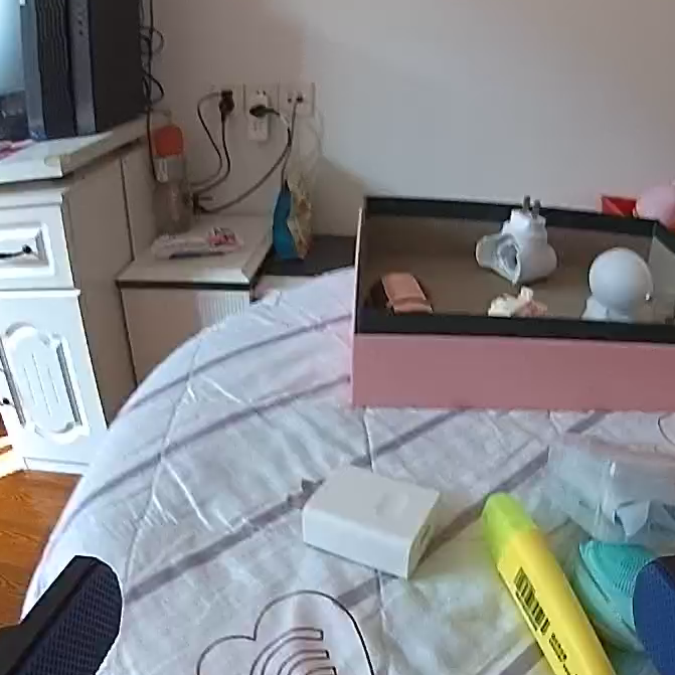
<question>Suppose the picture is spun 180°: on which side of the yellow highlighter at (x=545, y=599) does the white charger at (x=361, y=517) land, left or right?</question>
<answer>right</answer>
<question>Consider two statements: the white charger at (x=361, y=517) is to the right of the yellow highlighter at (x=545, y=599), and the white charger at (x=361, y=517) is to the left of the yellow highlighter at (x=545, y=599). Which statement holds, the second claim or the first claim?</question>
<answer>the second claim</answer>
